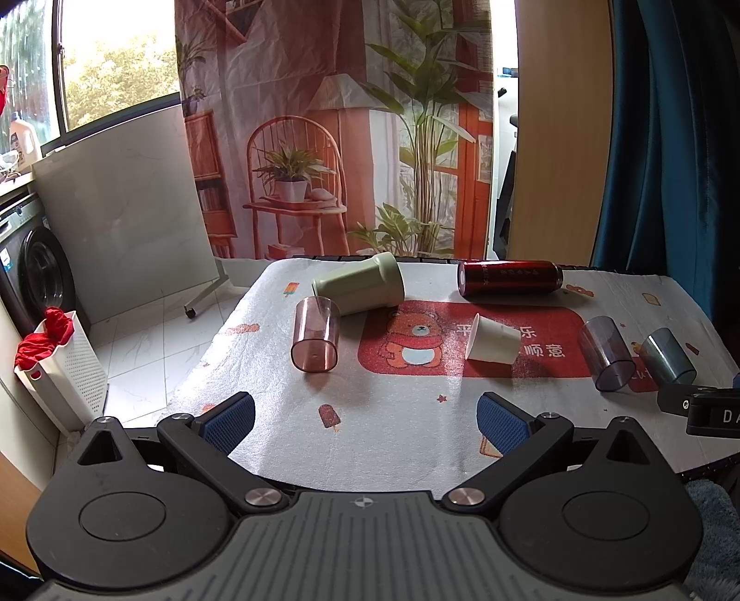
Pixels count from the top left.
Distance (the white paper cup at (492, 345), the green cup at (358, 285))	0.220 meters.
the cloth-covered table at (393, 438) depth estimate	0.372 meters.
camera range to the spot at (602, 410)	0.364 meters.
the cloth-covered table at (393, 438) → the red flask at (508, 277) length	0.351 meters.
